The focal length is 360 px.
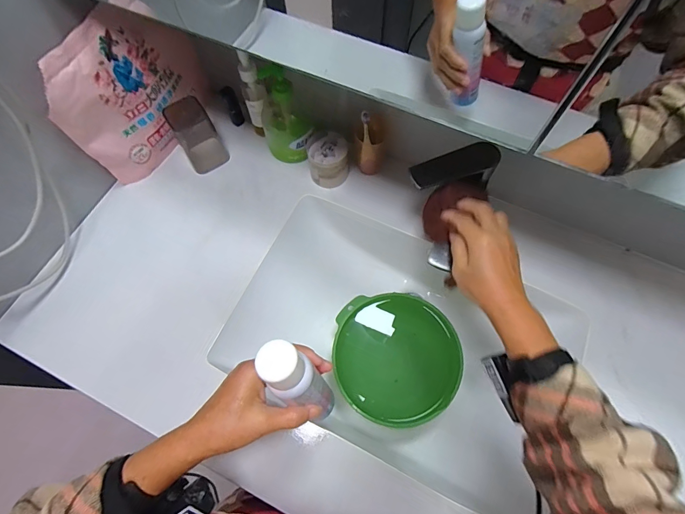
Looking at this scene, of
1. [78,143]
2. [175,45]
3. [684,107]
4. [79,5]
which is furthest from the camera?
[175,45]

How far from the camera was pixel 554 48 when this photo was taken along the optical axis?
0.600 m

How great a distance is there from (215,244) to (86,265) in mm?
193

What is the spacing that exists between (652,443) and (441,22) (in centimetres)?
52.8

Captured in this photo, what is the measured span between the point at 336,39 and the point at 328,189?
36.2cm

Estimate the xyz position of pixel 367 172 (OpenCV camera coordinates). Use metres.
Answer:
(0.041, -0.140, 0.598)

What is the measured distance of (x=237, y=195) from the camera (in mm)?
599

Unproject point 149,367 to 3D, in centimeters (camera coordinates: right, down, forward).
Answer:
(-31.5, 18.1, 58.9)

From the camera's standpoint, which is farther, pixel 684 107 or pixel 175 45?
pixel 175 45

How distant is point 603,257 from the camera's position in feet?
1.799

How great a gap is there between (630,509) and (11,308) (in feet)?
2.412

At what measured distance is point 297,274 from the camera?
595mm

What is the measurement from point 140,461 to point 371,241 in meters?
0.440

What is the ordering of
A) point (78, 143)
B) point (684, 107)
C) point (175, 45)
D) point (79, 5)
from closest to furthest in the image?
1. point (684, 107)
2. point (79, 5)
3. point (78, 143)
4. point (175, 45)

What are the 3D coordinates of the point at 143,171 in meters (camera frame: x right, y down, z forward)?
(-0.330, -0.142, 0.604)

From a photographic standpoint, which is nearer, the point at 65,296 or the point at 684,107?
the point at 684,107

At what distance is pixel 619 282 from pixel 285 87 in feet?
1.855

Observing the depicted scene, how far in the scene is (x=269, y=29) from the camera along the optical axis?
0.728m

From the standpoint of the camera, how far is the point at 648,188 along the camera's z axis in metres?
0.582

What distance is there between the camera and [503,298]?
352mm

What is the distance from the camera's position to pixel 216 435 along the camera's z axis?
0.308 metres

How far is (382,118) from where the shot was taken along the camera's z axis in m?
0.540

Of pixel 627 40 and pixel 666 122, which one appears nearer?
pixel 666 122
